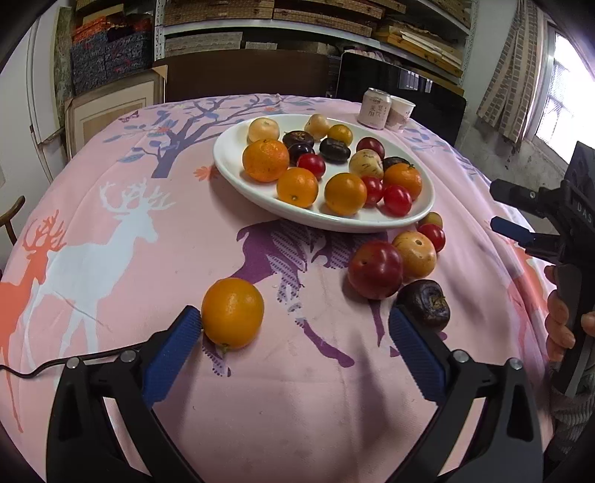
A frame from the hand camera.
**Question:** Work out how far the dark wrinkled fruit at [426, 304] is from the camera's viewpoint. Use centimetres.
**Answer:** 13.8 centimetres

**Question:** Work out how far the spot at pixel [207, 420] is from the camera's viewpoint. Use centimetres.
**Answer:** 9.2 centimetres

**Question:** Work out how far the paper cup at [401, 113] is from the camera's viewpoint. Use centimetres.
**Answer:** 43.2 centimetres

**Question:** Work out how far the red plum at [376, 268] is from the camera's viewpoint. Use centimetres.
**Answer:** 14.2 centimetres

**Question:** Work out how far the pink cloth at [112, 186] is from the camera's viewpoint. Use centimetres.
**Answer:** 20.3 centimetres

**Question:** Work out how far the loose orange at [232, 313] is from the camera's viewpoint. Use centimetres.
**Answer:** 11.3 centimetres

